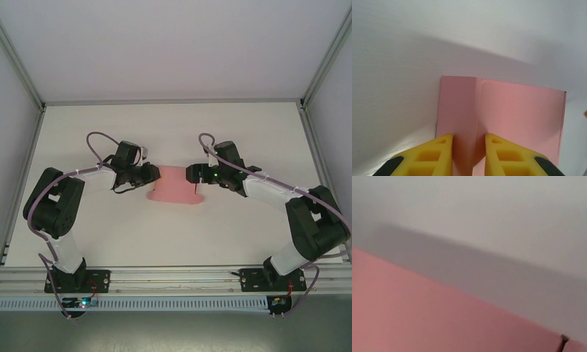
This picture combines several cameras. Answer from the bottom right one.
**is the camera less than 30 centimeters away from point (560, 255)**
yep

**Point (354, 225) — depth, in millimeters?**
Looks like 256 millimeters.

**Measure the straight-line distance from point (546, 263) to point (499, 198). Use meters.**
approx 0.052 meters

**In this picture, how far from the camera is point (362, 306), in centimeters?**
The camera is 18.8 centimeters from point (362, 306).

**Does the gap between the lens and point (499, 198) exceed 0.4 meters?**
nope

